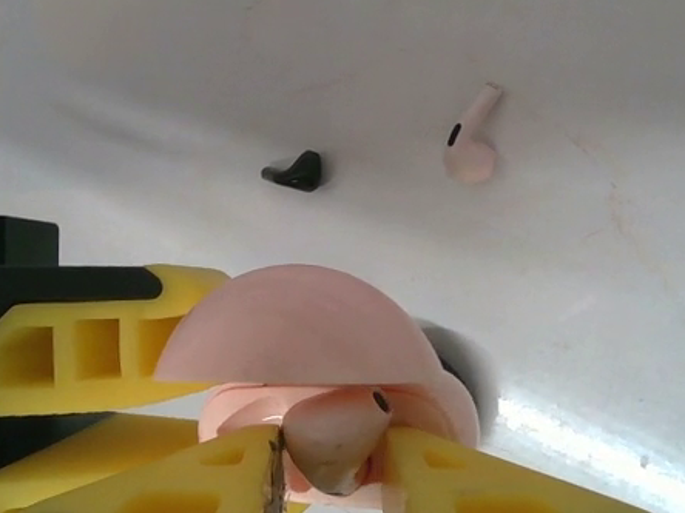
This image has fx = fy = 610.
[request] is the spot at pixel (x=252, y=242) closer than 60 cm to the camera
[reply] Yes
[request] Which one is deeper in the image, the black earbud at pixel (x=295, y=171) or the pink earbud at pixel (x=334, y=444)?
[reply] The black earbud
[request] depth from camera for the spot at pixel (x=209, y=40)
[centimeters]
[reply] Roughly 27.1 cm
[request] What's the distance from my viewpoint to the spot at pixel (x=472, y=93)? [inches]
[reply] Roughly 8.0 in
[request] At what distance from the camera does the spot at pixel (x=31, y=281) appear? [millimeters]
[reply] Roughly 107 mm
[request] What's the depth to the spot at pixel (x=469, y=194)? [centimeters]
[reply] Roughly 20.9 cm
